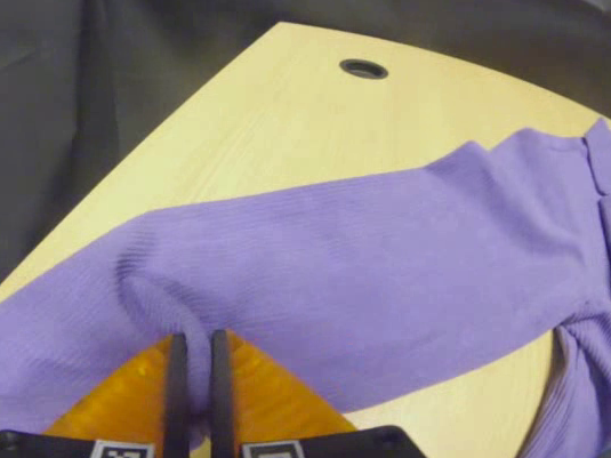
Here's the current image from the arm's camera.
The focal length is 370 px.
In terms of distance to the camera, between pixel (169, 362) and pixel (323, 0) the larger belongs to pixel (323, 0).
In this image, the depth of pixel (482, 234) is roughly 9.1 inches.
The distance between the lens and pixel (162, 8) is 22.1 inches.
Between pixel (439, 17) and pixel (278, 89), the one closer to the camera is pixel (278, 89).
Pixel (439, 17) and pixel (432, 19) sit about 0.5 inches from each other.
